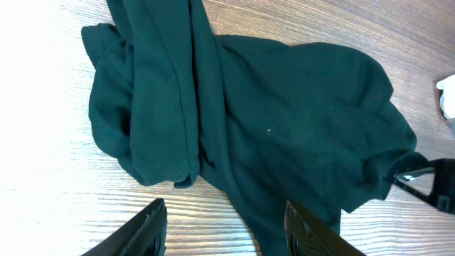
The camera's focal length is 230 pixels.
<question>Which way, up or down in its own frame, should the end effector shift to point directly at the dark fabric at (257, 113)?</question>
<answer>Shift down.</answer>
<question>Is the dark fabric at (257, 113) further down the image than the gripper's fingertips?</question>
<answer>No.</answer>
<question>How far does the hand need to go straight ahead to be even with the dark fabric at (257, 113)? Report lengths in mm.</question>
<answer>165 mm or so.</answer>
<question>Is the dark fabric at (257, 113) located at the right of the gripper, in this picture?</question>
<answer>yes</answer>
